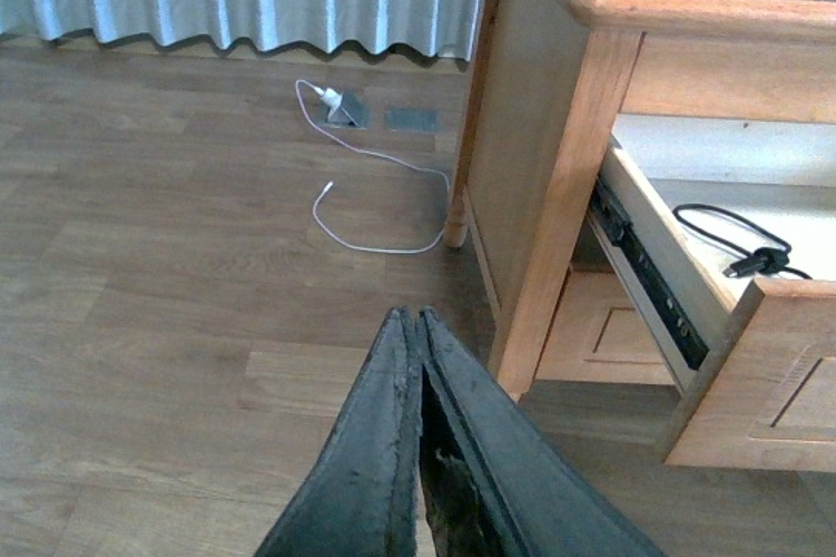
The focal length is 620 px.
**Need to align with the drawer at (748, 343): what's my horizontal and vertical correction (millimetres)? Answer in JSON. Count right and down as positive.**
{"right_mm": 197, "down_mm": 143}

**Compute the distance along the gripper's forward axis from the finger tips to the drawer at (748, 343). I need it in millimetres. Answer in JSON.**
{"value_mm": 157}

